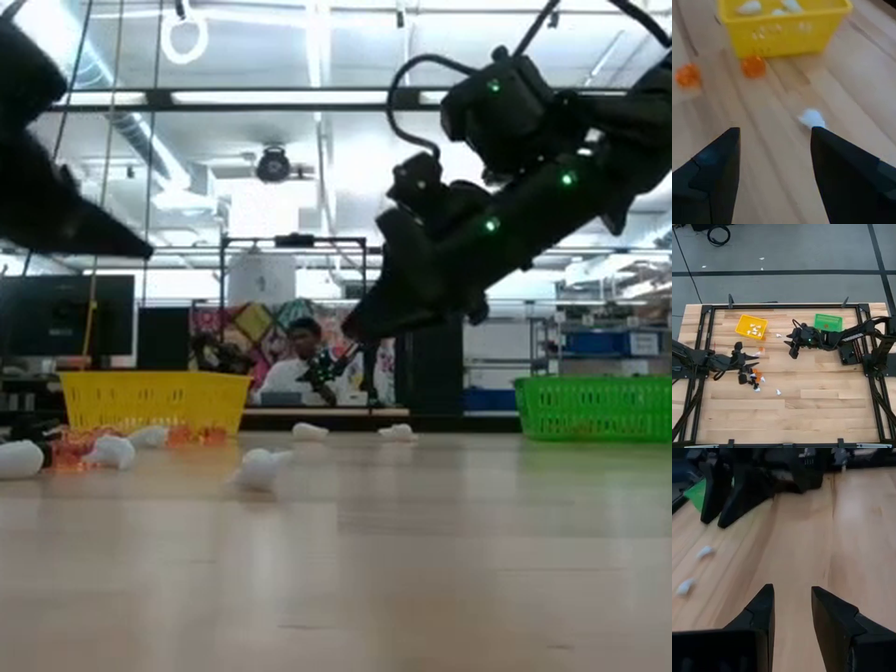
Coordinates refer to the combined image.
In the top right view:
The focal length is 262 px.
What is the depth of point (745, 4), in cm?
30.5
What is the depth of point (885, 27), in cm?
29.3
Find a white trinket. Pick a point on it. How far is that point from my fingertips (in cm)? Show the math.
Where the fingertips would meet: pixel (775, 137), depth ≈ 10.9 cm
White trinket: pixel (812, 118), depth ≈ 20.4 cm
Forward = object depth − fingertip depth = 20.4 − 10.9 = 9.5 cm
Right of the fingertips ≈ 3.8 cm
Down from the fingertips ≈ 0.1 cm
Straight-line distance = √(forward² + right² + down²) = √(9.5² + 3.8² + 0.1²) = 10.2 cm
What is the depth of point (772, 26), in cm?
22.6
